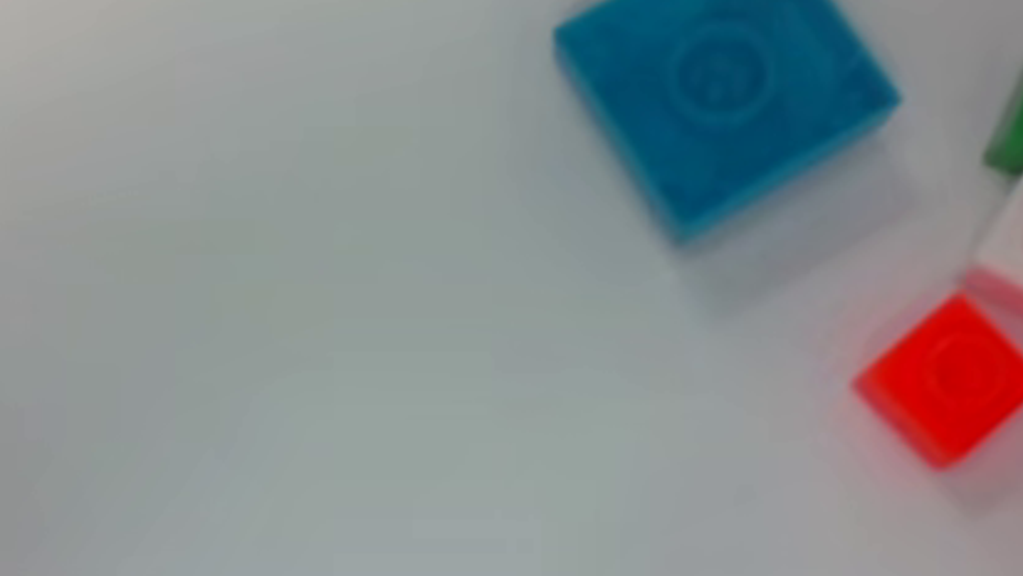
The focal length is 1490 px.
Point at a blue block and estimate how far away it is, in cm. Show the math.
Location: (725, 75)
Edge pixels: (614, 140), (834, 2)
Apparent size = √((834 - 614)² + (140 - 2)²) = 260 px
Actual size ≈ 3.2 cm
Depth = focal length · actual size / apparent size = 1490 · 3.2 / 260 = 18.3 cm
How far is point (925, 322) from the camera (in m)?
0.185
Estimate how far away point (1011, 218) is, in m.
0.188
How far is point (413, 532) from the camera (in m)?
0.196
